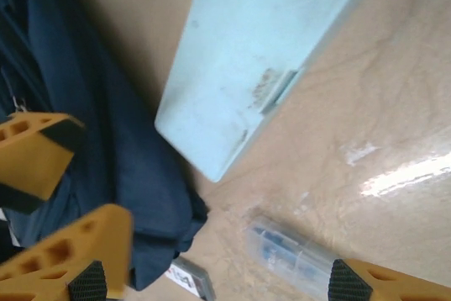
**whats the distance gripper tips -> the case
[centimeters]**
9.9 cm

